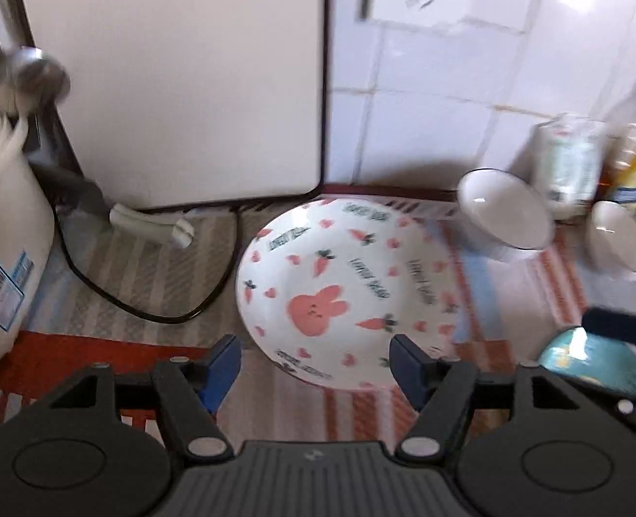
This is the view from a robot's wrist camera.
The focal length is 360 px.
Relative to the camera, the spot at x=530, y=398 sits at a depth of 7.0 cm.
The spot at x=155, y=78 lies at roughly 27.1 cm from the camera.
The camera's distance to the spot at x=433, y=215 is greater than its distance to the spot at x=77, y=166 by 8.6 cm.
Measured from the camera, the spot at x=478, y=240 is 34.2 cm away.
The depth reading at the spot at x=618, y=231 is 38.0 cm.
